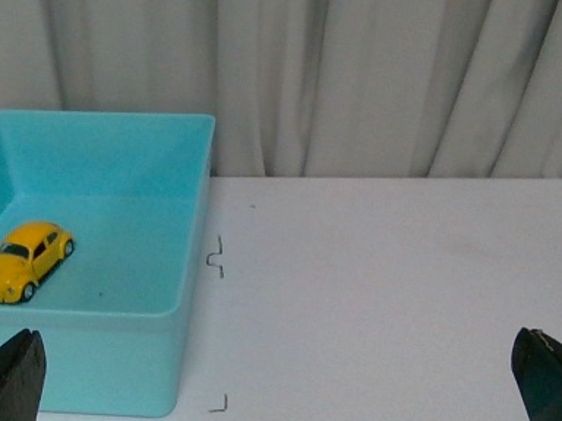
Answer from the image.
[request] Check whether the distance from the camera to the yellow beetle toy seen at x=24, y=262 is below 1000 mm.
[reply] Yes
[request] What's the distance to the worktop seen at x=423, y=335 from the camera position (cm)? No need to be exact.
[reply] Around 49 cm
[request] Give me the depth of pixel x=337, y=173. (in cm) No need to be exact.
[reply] Around 65 cm
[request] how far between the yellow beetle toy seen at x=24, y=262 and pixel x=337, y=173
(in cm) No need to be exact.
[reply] Around 34 cm
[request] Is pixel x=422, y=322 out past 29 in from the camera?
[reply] No
